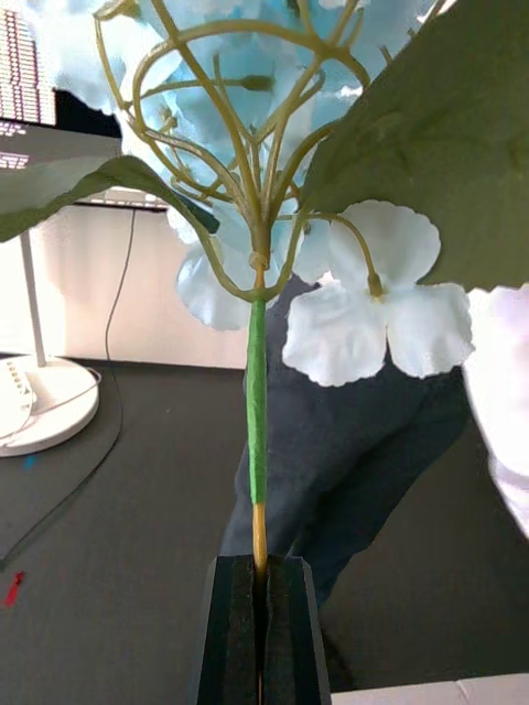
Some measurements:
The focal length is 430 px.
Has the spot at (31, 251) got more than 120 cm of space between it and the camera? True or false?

True

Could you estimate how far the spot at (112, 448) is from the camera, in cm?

About 154 cm

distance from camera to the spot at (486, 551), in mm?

About 1386 mm

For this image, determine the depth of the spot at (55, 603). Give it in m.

About 1.07 m

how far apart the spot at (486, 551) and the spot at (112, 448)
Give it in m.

About 1.30 m

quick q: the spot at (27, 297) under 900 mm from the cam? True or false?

False

